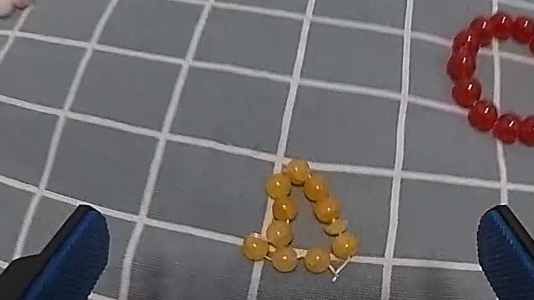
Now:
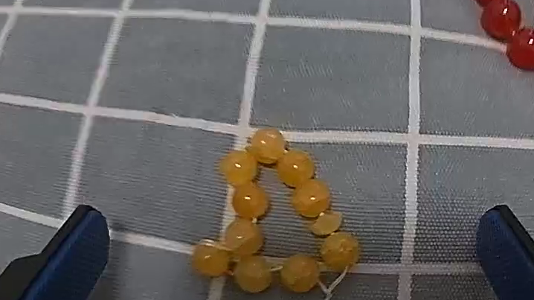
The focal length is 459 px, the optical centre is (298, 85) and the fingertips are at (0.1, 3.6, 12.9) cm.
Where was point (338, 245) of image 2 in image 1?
[344, 242]
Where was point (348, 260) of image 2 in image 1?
[350, 252]
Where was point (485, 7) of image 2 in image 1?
[456, 82]
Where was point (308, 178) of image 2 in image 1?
[325, 195]
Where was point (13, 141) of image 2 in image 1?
[95, 153]
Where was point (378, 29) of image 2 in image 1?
[378, 94]
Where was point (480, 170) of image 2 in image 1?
[443, 198]
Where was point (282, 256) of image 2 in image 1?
[305, 247]
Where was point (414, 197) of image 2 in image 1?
[396, 213]
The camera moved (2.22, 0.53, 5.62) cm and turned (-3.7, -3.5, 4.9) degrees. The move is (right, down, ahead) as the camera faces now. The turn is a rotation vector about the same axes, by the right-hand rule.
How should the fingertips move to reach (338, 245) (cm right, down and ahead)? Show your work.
Same point in image 1: (344, 242)
Lens distortion: small
Without the rotation = (344, 242) rotated by (3.7, 3.5, -4.9) degrees = (383, 205)
Parallax in x = 383 - 338 = 45 px
Pixels from centre = 383 - 298 = 85 px
Depth = (focal length * move right - pixels from centre * move ahead) / parallax = (459 * 2.22 - 85 * 5.62) / 45 = (1018.98 - 477.7) / 45 = 541.28 / 45 = 12.0 cm
Right of the camera: about 1.1 cm
Down from the camera: about 4.4 cm
From the fingertips = (right, down, depth) - fingertips = (1.1, 4.4, 12.0) - (0.1, 3.6, 12.9) = (1.0, 0.8, -0.9) cm
Would closing now pinch that exact spot? yes
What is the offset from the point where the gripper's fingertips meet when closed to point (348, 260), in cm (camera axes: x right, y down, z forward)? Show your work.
Same point in image 1: (350, 252)
Lens distortion: small
Without the rotation = (350, 252) rotated by (3.7, 3.5, -4.9) degrees = (390, 214)
Parallax in y = 214 - 260 = -46 px
Pixels from centre = 214 - 85 = 129 px
Depth = (focal length * move down - pixels from centre * move ahead) / parallax = (459 * 0.53 - 129 * 5.62) / (-46) = (243.27 - 724.98) / (-46) = -481.71 / (-46) = 10.5 cm
Right of the camera: about 1.2 cm
Down from the camera: about 4.2 cm
From the fingertips = (right, down, depth) - fingertips = (1.2, 4.2, 10.5) - (0.1, 3.6, 12.9) = (1.1, 0.6, -2.4) cm
Would closing now pinch that exact spot? yes
